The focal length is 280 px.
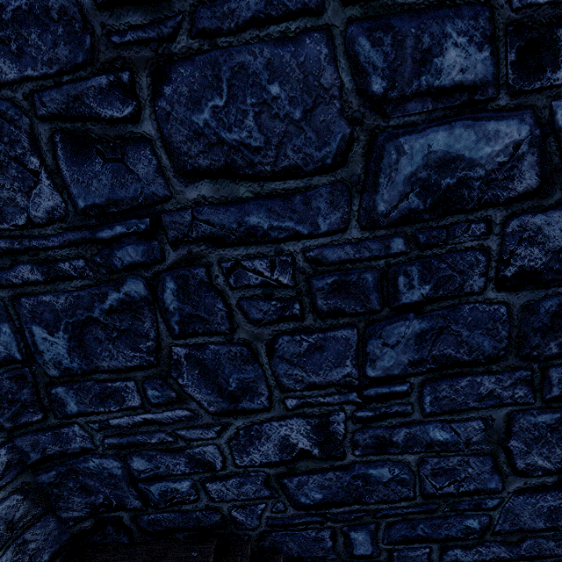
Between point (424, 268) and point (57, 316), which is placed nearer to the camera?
point (424, 268)

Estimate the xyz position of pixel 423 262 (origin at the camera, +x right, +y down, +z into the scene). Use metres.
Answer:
(1.03, -0.14, 2.02)

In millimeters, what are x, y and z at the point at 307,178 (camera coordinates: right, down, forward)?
(178, -680, 1868)

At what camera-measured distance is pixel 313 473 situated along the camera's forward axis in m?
2.72

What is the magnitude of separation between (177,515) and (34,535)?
4.27ft

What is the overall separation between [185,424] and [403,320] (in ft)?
6.97

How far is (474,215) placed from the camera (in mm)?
1906

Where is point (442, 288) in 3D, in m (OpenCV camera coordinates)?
(1.19, 0.06, 2.08)

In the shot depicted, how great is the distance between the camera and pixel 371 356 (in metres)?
2.29

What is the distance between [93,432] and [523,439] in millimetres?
3931

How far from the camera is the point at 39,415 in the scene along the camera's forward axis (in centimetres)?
259

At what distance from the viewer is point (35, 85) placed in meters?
1.75

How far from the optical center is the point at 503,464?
2.60 meters

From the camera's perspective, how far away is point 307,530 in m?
2.99

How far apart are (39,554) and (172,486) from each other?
1380 millimetres

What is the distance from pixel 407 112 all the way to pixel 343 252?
3.07ft

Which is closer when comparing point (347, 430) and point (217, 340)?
point (217, 340)

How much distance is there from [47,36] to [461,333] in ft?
11.1

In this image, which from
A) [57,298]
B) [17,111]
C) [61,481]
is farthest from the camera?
[61,481]

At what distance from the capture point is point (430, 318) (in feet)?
7.08

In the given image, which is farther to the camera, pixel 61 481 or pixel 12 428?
pixel 61 481

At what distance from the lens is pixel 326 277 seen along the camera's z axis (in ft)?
6.83

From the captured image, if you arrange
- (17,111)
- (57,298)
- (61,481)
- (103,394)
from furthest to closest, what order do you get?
(61,481)
(103,394)
(57,298)
(17,111)
